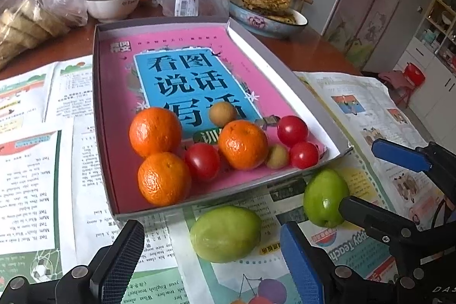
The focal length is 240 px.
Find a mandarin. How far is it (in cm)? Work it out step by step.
Position in the image: (243, 143)
Edges: (228, 123), (259, 165)
Size in the image = sqrt((259 - 228)^2 + (165 - 123)^2) = 52 px
Actual size ≈ 4.2 cm
Distance from the camera = focal length * actual size / size in the image = 240 * 4.2 / 52 = 19.4 cm
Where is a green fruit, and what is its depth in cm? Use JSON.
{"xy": [226, 232], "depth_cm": 14.5}
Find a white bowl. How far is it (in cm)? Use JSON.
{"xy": [109, 3], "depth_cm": 31.7}
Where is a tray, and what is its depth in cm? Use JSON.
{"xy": [179, 65], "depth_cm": 28.9}
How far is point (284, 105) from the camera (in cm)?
27.8
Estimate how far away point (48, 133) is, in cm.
20.5
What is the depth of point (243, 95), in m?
0.272
